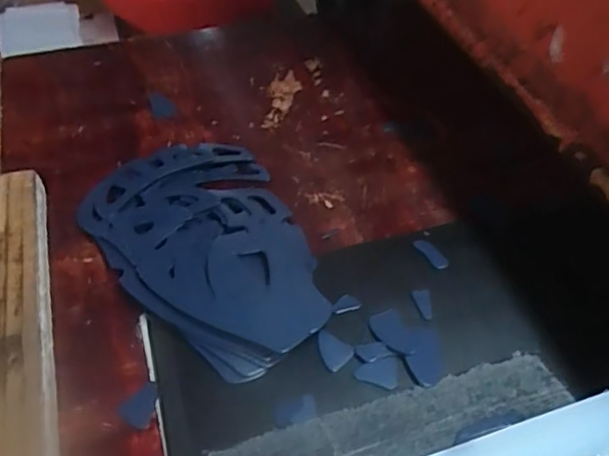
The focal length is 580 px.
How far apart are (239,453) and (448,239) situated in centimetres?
24.6

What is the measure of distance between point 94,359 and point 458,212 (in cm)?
32.3

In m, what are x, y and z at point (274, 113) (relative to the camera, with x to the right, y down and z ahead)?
(-0.030, -0.118, 0.599)

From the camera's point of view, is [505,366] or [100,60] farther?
[100,60]

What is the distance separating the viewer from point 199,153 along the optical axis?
1.737ft

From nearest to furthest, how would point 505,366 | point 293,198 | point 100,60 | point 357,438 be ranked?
point 357,438, point 505,366, point 293,198, point 100,60

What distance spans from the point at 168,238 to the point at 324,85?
0.274 m

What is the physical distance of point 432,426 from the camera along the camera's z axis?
0.374 meters

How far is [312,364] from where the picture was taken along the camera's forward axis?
0.411m

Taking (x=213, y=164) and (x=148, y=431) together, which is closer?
(x=148, y=431)

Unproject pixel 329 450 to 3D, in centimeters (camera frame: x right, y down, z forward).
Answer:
(1.6, 13.8, 36.3)

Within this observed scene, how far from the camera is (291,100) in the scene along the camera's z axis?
624mm

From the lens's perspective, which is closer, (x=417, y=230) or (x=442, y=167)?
(x=417, y=230)

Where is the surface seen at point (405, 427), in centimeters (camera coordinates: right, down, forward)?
(6.5, 12.8, 37.4)

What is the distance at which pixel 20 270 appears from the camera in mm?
441

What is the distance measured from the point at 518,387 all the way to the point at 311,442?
14.5cm

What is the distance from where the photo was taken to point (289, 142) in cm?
57.4

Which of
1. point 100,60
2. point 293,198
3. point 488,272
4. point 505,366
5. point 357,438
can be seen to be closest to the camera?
point 357,438

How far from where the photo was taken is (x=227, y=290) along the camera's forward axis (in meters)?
0.423

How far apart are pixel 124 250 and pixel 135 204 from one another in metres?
0.045

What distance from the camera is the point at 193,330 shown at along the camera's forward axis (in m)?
0.413

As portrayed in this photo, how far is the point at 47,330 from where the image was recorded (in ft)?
1.365

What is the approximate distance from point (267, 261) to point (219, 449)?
0.142m
